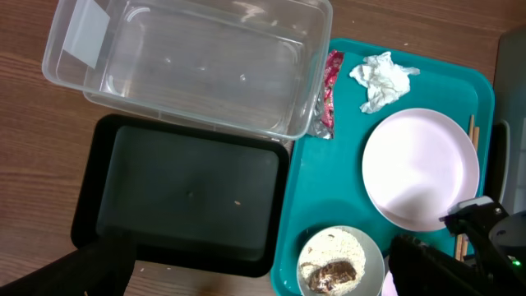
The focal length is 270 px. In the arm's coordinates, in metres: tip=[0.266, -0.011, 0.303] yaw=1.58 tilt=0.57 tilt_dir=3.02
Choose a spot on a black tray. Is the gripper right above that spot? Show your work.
Black tray: at (189, 193)
Where the gripper would land: (245, 192)
Error right in the picture ≈ -0.083 m
Error up in the picture ≈ -0.002 m
Picture right, in the arm's axes = (cos(yaw), sin(yaw)) = (cos(1.58), sin(1.58)) = (-0.009, 1.000)
Picture up, in the arm's axes = (-sin(yaw), cos(yaw)) = (-1.000, -0.009)
Move = error right · picture right + error up · picture up = -0.083 · (-0.009, 1.000) + (-0.002) · (-1.000, -0.009) = (0.003, -0.083) m
New position = tip + move = (0.266, -0.011) + (0.003, -0.083) = (0.269, -0.094) m
Length of the move = √(0.003² + (-0.083)²) = 0.083 m
Lined up (within 0.02 m)? 0.083 ≥ 0.02, so no
